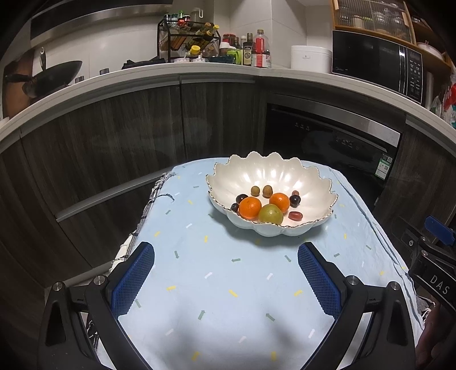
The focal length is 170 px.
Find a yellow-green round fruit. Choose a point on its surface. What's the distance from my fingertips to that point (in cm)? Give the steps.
Where the fingertips would meet: at (224, 239), depth: about 13.1 cm
Yellow-green round fruit: at (270, 213), depth: about 30.6 cm
Ahead = object depth - fingertip depth = 30.6 - 13.1 = 17.5 cm
Right of the fingertips: about 8.1 cm
Down from the fingertips: about 0.1 cm
Distance = sqrt(ahead^2 + right^2 + down^2) = sqrt(17.5^2 + 8.1^2 + 0.1^2) = 19.3 cm
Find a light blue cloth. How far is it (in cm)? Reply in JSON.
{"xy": [198, 311], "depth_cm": 20.2}
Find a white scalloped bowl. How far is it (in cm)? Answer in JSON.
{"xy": [231, 179], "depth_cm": 43.9}
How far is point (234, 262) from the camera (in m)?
0.276
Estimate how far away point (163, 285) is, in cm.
23.3
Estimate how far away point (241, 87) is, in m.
0.645
